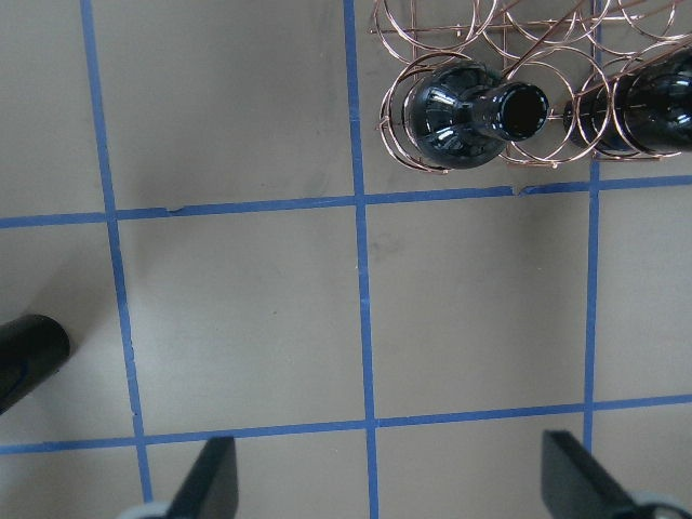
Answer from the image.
(1) What's the camera depth reading for point (629, 158)?
Solution: It's 17.7 inches away.
(2) Work out how far point (434, 182) is from the camera's viewpoint.
Solution: Somewhere near 19.7 inches.
(3) Please report the distance between the lens and point (185, 66).
Solution: I'd say 18.7 inches.
(4) Estimate the camera's range to point (124, 223).
Solution: I'd say 19.5 inches.
(5) Work out how far point (441, 349) is from point (434, 182).
Solution: Estimated: 6.9 inches.
